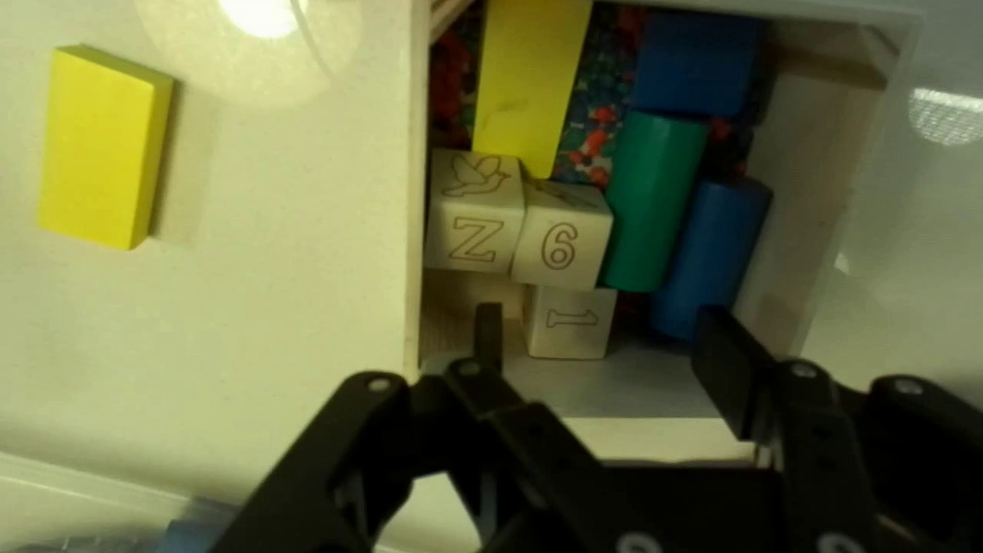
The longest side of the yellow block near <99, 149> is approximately 0.061m.
